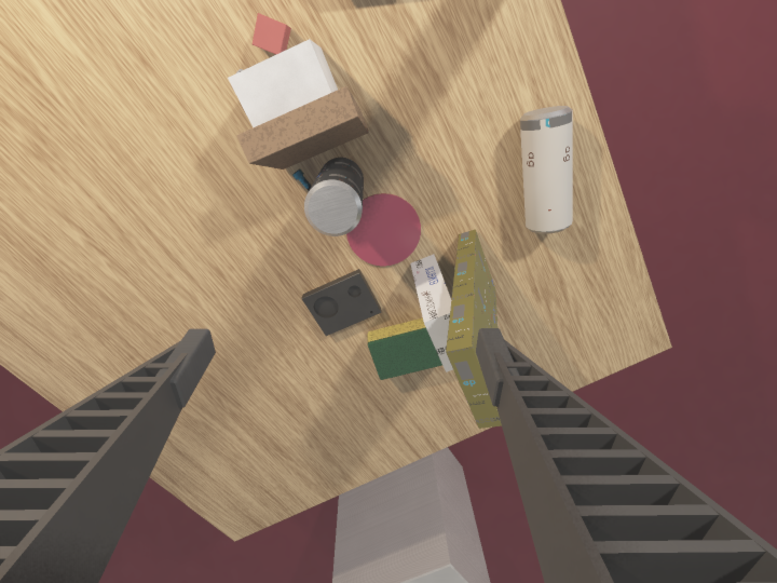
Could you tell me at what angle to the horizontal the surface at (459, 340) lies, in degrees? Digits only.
90
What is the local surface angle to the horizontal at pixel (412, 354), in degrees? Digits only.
0
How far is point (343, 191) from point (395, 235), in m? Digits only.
0.17
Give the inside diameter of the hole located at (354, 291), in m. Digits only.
0.02
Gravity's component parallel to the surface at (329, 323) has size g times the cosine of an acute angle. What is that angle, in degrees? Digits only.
88
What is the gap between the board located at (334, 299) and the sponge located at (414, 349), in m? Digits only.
0.03
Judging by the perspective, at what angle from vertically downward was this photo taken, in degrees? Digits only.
27
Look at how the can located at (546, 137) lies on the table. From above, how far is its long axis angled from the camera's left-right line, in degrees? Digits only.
78
